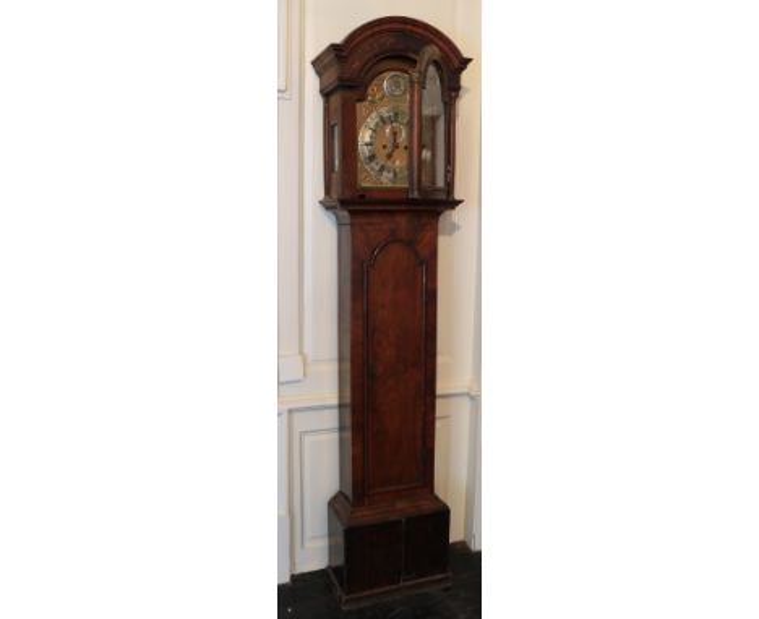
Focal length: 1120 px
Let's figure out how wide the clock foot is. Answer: 0.47 m
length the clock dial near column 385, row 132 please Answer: It comes to about 0.44 m.
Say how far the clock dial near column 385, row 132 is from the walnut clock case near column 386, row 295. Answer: About 0.63 m, straight-line.
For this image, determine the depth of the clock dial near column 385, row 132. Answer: Around 4.29 m.
